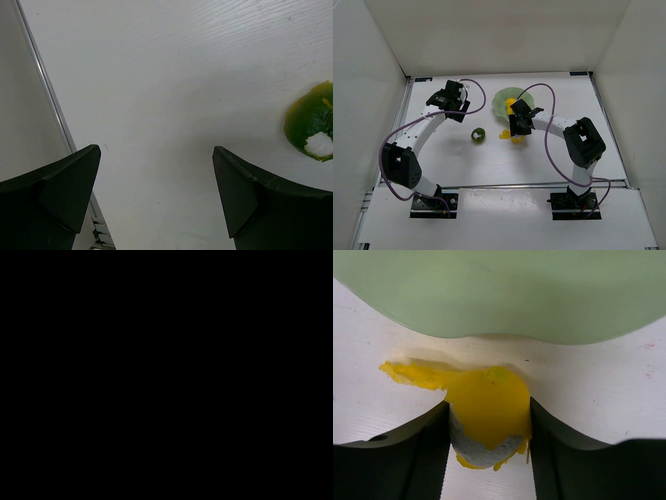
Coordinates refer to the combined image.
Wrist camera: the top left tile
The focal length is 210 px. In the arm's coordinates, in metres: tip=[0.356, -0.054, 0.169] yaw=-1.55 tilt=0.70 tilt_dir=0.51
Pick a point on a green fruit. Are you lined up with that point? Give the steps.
Green fruit: at (312, 127)
Going straight down, the gripper lands at: (200, 110)
Error right in the image ≈ 0.121 m
Error up in the image ≈ 0.002 m
Image right, in the arm's axes = (cos(yaw), sin(yaw)) = (cos(-1.55), sin(-1.55)) = (0.021, -1.000)
Image up, in the arm's axes = (-sin(yaw), cos(yaw)) = (1.000, 0.021)
Move = error right × image right + error up × image up = 0.121 × (0.021, -1.000) + 0.002 × (1.000, 0.021) = (0.005, -0.121) m
Target = tip + move = (0.356, -0.054) + (0.005, -0.121) = (0.361, -0.175) m
Length of the move = √(0.005² + (-0.121)²) = 0.121 m
Lined up (within 0.02 m)? 0.121 ≥ 0.02, so no
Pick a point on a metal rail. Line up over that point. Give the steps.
Metal rail: at (49, 94)
Going straight down, the gripper lands at: (200, 110)
Error right in the image ≈ -0.323 m
Error up in the image ≈ 0.007 m
Image right, in the arm's axes = (cos(yaw), sin(yaw)) = (cos(-1.55), sin(-1.55)) = (0.021, -1.000)
Image up, in the arm's axes = (-sin(yaw), cos(yaw)) = (1.000, 0.021)
Move = error right × image right + error up × image up = -0.323 × (0.021, -1.000) + 0.007 × (1.000, 0.021) = (0.000, 0.323) m
Target = tip + move = (0.356, -0.054) + (0.000, 0.323) = (0.356, 0.269) m
Length of the move = √(0.000² + 0.323²) = 0.323 m
Lined up already (within 0.02 m)? 0.323 ≥ 0.02, so no
